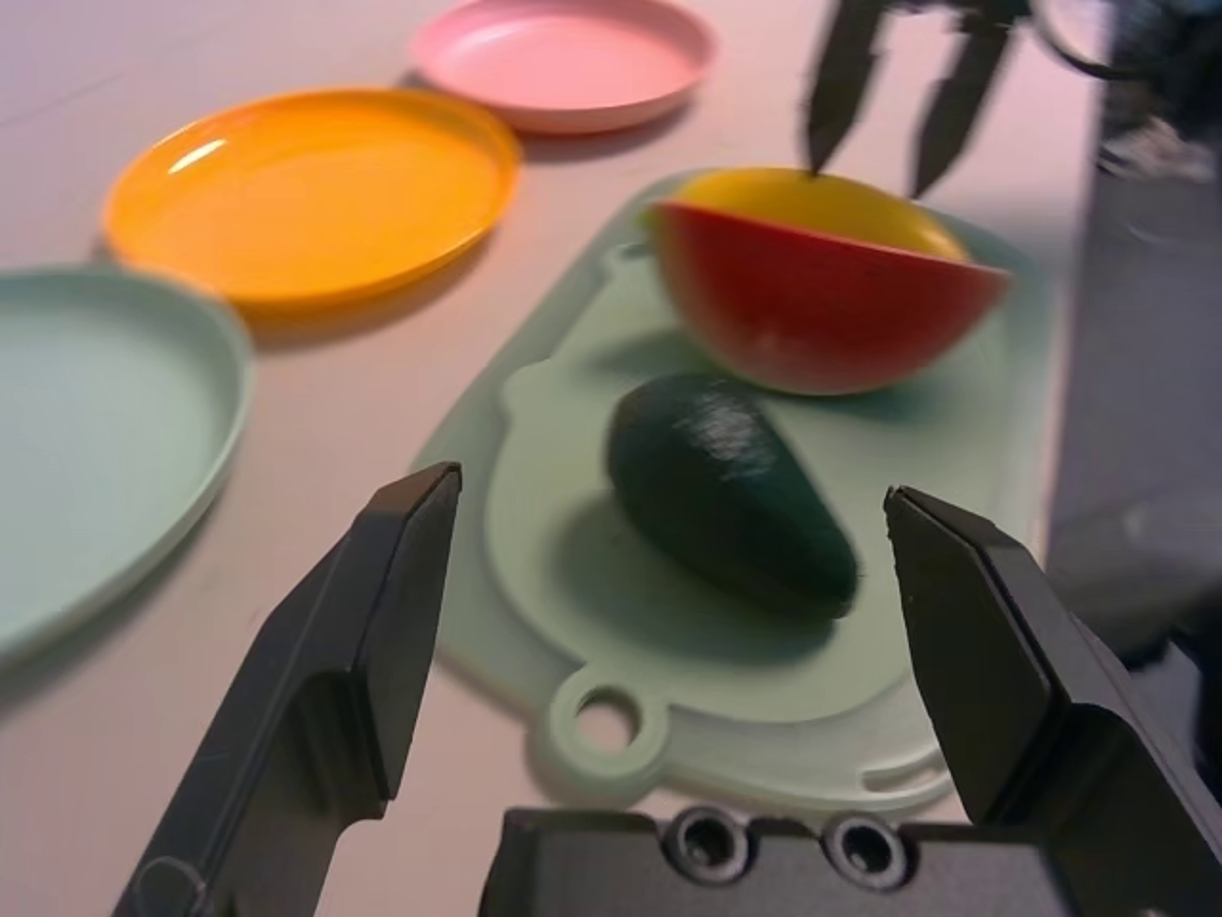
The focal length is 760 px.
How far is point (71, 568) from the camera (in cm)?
23.3
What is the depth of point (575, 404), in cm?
28.3
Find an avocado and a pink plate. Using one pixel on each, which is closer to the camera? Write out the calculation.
Avocado: at (707, 478), depth ≈ 19.5 cm
Pink plate: at (554, 65), depth ≈ 47.9 cm
Depths: 19.5 < 47.9
Closer: avocado
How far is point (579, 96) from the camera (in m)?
0.452
